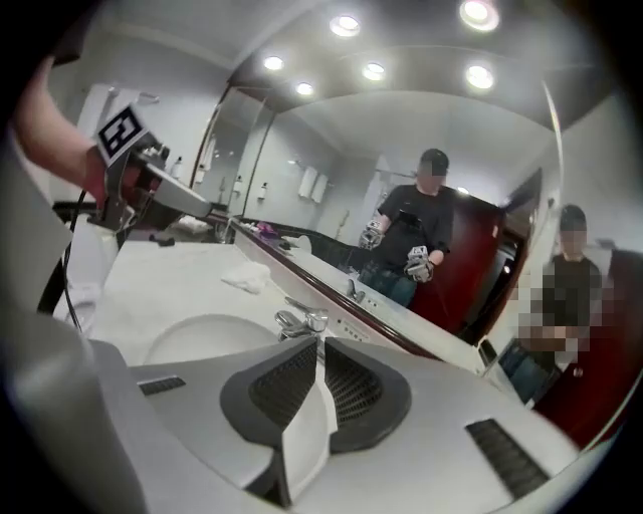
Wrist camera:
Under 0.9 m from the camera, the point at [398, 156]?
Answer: No
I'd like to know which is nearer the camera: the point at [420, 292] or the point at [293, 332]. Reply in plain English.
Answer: Going with the point at [293, 332].
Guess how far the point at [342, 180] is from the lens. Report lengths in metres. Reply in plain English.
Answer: Roughly 1.94 m.
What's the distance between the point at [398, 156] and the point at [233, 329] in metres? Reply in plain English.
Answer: It's about 2.14 m.
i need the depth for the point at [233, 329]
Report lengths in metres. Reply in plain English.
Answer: Roughly 0.34 m from the viewpoint.
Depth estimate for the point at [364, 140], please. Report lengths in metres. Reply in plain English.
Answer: Maybe 1.45 m.
